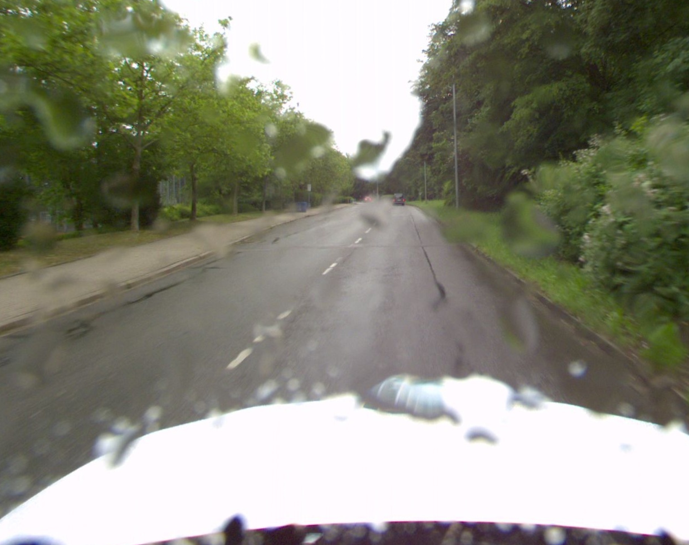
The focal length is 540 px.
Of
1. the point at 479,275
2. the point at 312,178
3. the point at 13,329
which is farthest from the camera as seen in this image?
the point at 312,178

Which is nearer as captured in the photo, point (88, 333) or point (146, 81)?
point (88, 333)

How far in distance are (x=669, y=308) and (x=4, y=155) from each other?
14925 mm

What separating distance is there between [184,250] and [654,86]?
13.8 metres

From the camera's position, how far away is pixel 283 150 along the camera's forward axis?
4075cm

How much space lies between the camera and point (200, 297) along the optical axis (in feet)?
29.1

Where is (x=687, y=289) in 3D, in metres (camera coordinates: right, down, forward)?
(3.09, 0.15, 4.63)

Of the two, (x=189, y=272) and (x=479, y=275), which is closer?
(x=479, y=275)

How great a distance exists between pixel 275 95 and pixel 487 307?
38.1m

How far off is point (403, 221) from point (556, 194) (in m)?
22.4

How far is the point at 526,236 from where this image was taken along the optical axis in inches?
527

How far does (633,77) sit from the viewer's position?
51.9 feet

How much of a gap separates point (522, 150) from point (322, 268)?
1227cm

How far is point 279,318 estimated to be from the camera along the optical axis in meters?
6.92

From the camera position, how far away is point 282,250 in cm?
1614

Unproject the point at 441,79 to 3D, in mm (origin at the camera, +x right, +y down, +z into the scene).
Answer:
(4281, -8353, 22570)

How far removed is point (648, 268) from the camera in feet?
16.3

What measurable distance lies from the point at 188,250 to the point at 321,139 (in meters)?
57.2

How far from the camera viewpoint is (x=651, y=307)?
5175 mm

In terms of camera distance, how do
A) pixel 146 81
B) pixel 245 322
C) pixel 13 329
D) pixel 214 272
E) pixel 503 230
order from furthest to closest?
1. pixel 146 81
2. pixel 503 230
3. pixel 214 272
4. pixel 13 329
5. pixel 245 322

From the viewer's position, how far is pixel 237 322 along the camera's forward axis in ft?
22.4

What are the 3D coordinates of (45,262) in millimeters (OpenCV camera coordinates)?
(-6845, -326, 13410)
